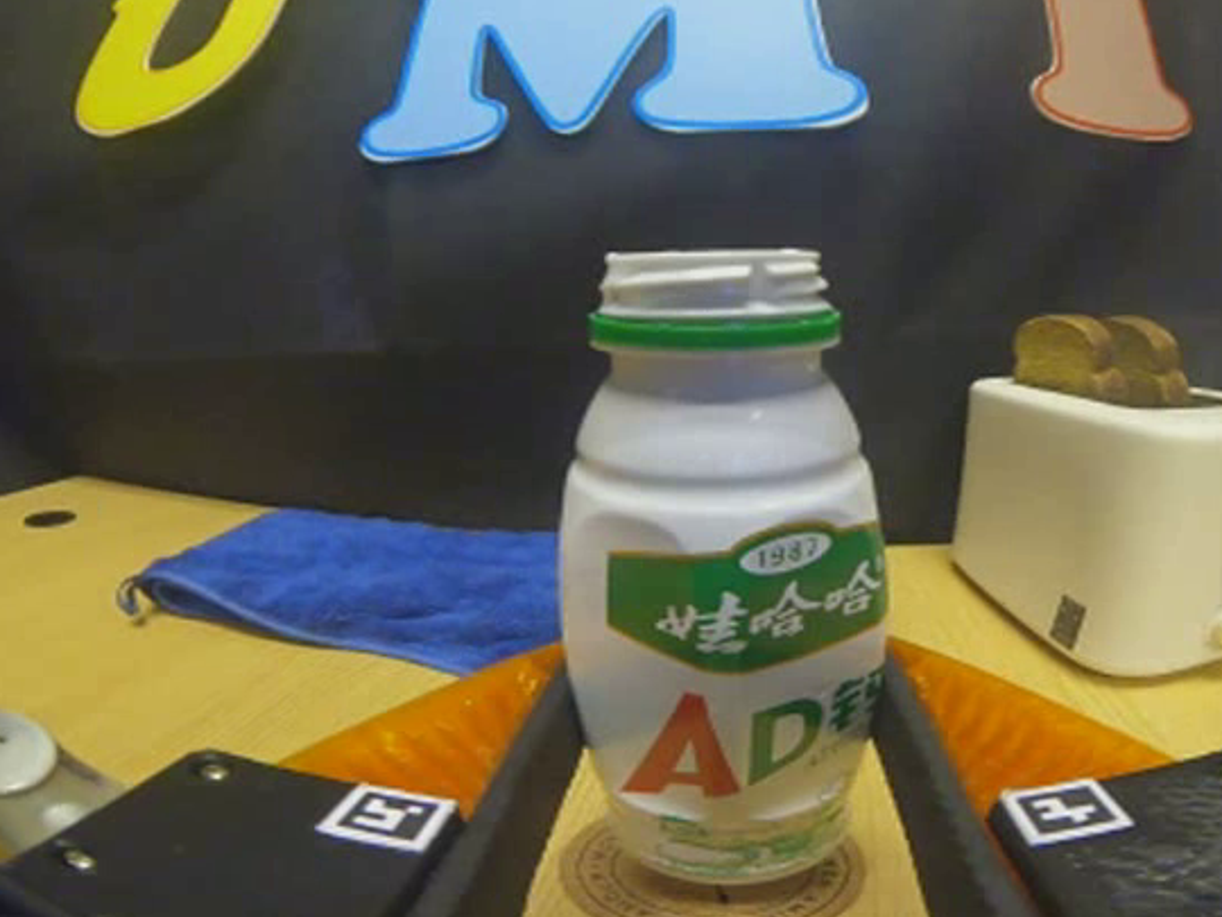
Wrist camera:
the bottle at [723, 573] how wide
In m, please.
0.055
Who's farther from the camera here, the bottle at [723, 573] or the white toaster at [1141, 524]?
white toaster
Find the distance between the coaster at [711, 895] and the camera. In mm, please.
145
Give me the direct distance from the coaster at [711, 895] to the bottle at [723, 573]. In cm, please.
13.3
